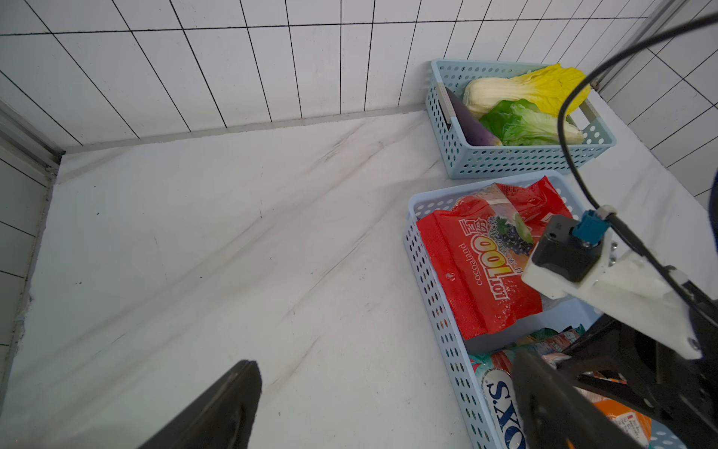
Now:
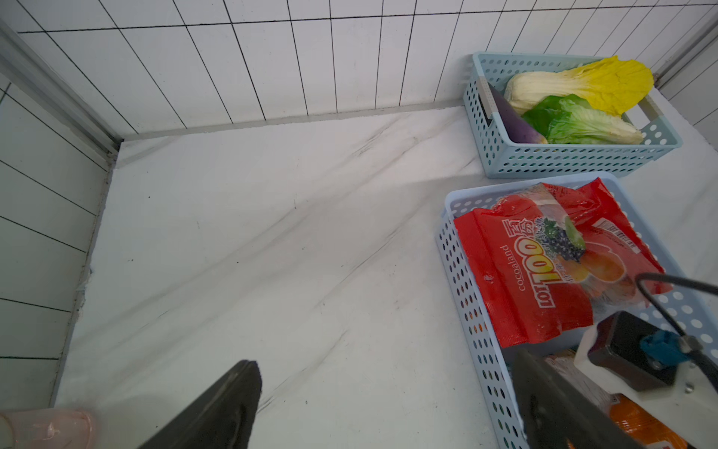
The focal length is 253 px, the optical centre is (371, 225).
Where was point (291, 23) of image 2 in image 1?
[247, 29]
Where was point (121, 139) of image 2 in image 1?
[62, 152]
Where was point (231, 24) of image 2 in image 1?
[182, 30]
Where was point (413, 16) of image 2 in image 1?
[372, 24]
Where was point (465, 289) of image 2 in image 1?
[430, 287]
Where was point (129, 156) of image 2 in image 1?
[73, 170]
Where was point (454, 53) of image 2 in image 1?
[414, 60]
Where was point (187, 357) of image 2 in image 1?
[148, 381]
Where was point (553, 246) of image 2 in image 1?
[505, 241]
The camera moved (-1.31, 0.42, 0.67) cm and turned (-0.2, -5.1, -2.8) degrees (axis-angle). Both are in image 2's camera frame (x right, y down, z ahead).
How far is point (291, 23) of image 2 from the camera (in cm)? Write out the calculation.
Same point in image 1: (247, 29)
Lens distortion: small, but non-square pixels can throw off triangulation
Depth by eye ≈ 35.1 cm
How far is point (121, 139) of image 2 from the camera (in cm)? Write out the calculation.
Same point in image 1: (62, 152)
Lens distortion: small
Without the rotation = (62, 152) rotated by (0.2, 5.1, 2.8) degrees = (116, 145)
Shift in y = 145 - 139 = 6 px, too small to triangulate
Depth by eye ≈ 41.7 cm
